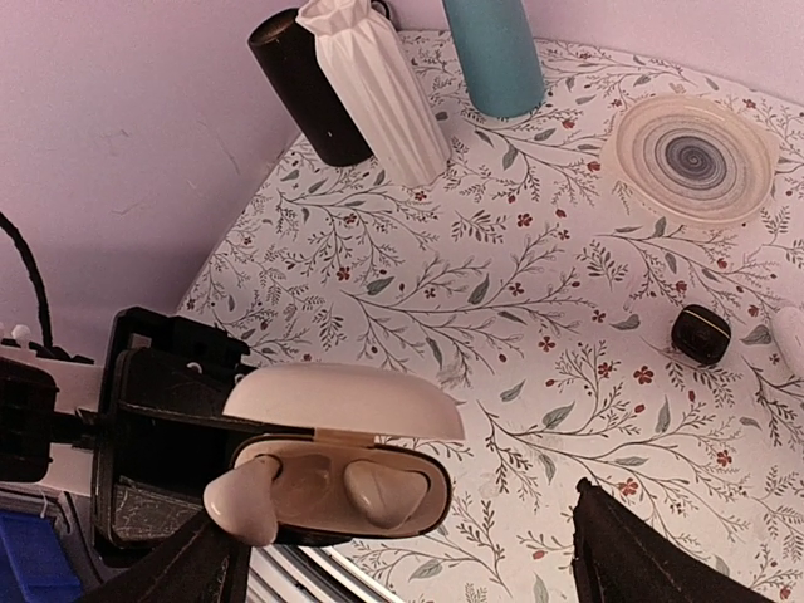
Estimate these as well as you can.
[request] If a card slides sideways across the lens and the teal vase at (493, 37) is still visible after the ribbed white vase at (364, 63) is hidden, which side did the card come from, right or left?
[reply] left
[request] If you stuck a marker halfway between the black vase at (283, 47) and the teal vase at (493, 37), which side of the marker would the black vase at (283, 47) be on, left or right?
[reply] left
